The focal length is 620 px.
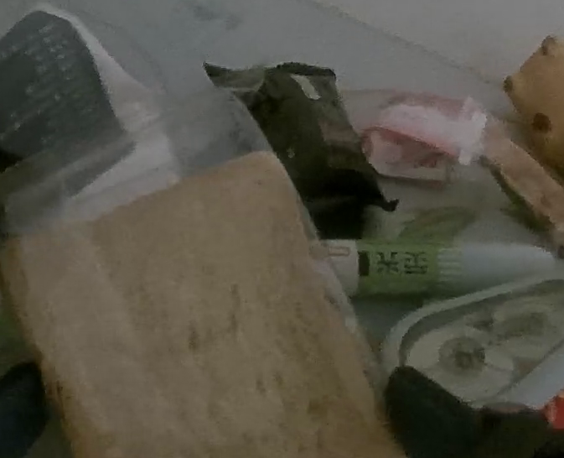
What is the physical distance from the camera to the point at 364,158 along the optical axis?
0.221m

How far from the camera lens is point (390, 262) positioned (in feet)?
0.660

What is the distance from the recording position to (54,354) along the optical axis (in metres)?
0.117

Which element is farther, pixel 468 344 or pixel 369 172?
pixel 369 172

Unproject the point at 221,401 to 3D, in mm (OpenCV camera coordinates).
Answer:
(-11, 34, 118)

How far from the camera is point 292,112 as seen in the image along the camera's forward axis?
0.713 ft

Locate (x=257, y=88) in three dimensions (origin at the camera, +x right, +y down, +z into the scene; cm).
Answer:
(-0.9, -5.2, 22.9)

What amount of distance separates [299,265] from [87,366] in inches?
1.91

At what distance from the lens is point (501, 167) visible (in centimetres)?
23.0

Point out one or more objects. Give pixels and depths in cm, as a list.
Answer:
- pale green tube (445, 262): 20.3 cm

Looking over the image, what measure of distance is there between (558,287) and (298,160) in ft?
0.327

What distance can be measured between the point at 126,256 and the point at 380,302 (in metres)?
0.104

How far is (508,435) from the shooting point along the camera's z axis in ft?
0.282

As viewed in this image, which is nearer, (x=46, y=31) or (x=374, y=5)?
(x=46, y=31)

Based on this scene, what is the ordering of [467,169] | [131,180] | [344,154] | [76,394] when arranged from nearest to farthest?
[76,394] → [131,180] → [344,154] → [467,169]

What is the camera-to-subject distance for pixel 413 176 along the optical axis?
9.30 inches

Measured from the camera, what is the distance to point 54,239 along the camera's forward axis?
0.129m

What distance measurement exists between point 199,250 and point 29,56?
0.268ft
